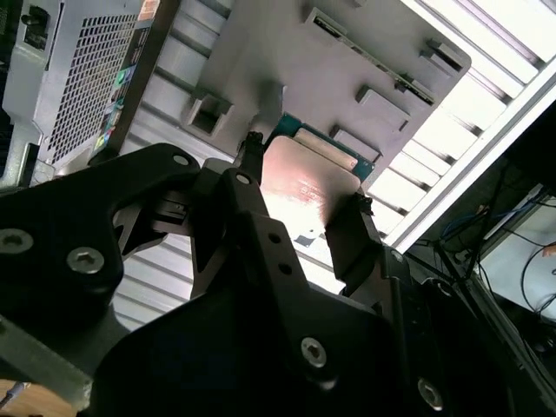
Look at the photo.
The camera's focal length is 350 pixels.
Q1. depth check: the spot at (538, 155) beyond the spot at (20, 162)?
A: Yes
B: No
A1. A

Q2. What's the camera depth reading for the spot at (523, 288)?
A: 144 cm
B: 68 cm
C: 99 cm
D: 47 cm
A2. A

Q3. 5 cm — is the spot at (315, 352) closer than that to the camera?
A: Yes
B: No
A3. B

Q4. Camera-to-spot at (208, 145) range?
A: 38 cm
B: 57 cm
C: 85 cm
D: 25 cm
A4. A

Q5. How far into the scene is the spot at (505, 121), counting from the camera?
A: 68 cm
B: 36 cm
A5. B

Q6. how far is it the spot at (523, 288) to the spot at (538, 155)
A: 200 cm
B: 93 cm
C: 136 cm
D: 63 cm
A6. D

